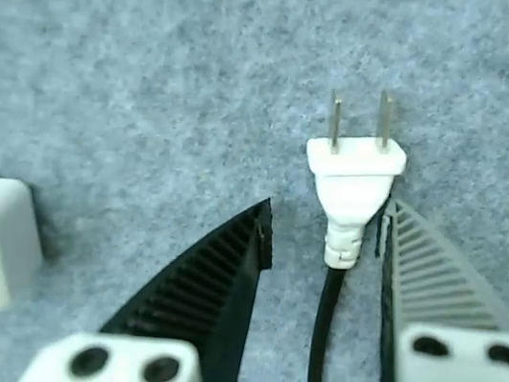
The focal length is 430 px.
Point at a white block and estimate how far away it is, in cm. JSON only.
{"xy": [12, 242], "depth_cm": 10.9}
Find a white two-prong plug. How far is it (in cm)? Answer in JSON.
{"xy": [354, 174], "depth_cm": 11.1}
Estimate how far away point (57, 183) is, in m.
0.118
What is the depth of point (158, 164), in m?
0.117
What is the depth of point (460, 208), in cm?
12.9
